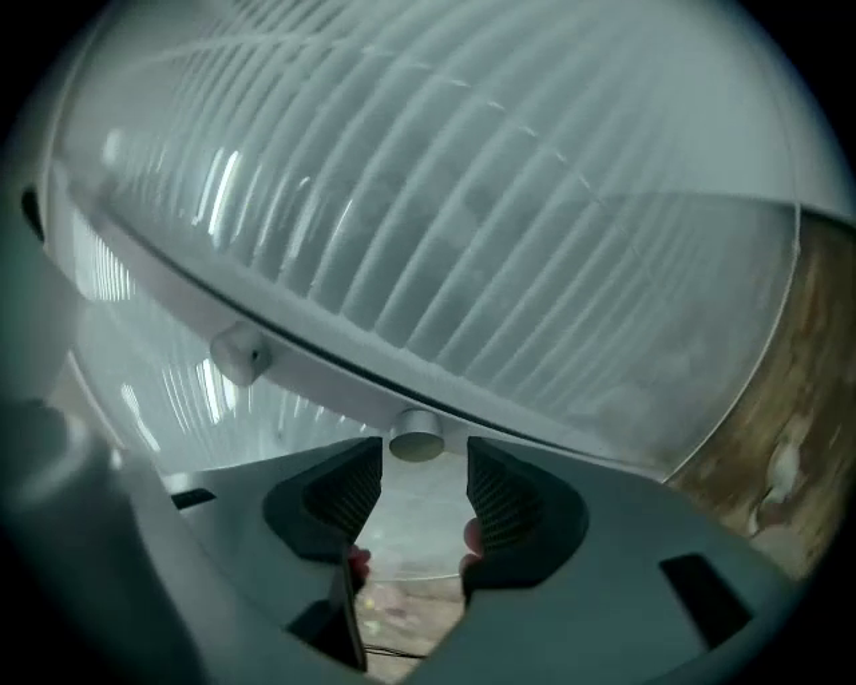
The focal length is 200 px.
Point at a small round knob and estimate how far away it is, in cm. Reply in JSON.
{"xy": [417, 438], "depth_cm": 9.5}
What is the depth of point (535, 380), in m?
0.11
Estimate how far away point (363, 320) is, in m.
0.09
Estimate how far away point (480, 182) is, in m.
0.07
